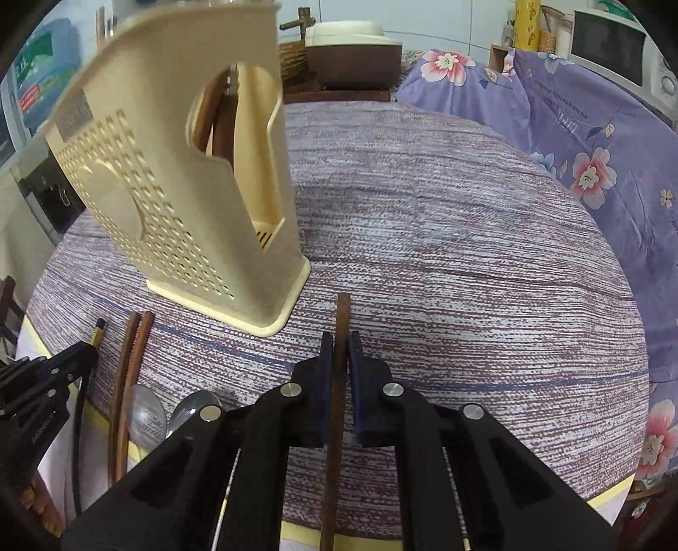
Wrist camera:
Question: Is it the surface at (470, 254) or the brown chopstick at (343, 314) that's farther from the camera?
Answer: The surface at (470, 254)

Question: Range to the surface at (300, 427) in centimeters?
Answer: 6.1 centimeters

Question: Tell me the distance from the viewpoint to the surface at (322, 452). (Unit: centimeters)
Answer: 10.4 centimeters

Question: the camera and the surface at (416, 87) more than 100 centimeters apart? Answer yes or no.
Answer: No

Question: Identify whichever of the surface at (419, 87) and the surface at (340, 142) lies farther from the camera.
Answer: The surface at (419, 87)

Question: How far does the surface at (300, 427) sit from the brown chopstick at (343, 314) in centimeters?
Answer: 8.5 centimeters

